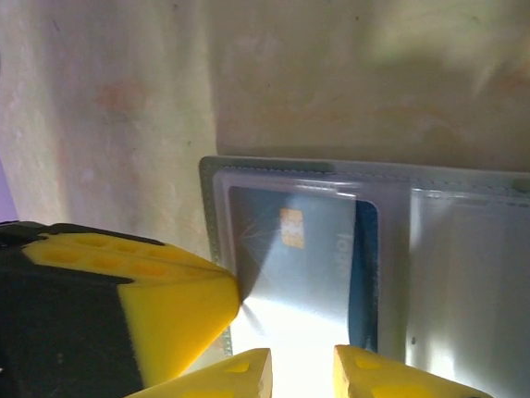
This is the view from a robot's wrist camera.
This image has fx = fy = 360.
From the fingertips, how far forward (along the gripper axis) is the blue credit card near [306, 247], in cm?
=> 1.7 centimetres
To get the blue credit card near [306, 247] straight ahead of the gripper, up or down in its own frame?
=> up
